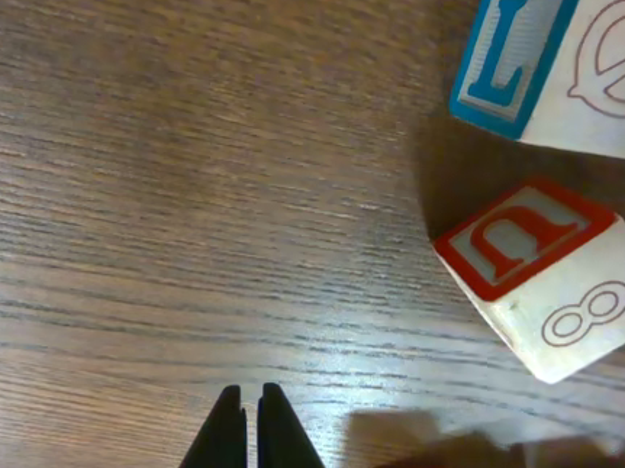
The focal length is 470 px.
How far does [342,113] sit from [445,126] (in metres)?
0.025

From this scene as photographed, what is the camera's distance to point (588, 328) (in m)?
0.108

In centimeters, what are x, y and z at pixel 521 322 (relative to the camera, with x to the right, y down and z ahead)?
(4.4, 1.9, 10.4)

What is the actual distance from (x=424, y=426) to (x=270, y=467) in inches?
4.13

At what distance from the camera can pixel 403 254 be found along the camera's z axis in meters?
0.128

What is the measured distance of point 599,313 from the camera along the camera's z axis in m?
0.106

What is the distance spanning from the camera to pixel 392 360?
142 mm

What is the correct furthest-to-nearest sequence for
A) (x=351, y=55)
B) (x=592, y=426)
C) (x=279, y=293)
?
1. (x=592, y=426)
2. (x=279, y=293)
3. (x=351, y=55)

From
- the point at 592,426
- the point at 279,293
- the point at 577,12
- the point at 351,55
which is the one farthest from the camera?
the point at 592,426

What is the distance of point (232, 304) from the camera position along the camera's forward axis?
125mm

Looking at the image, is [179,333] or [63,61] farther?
[179,333]

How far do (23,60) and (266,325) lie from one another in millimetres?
87

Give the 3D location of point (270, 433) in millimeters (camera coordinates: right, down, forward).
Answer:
(-7, 31, 73)

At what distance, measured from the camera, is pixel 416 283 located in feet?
0.434

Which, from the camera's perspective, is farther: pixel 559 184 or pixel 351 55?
pixel 559 184

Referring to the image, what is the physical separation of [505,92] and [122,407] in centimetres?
12.8

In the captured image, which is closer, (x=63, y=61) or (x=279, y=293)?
(x=63, y=61)

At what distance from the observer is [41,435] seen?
5.25 inches

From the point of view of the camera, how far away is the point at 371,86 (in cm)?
10.8

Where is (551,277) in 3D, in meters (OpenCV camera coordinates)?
(0.048, 0.009, 0.100)

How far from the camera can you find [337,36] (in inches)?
4.04

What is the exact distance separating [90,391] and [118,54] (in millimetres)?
94

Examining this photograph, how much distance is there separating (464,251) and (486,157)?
0.024 meters
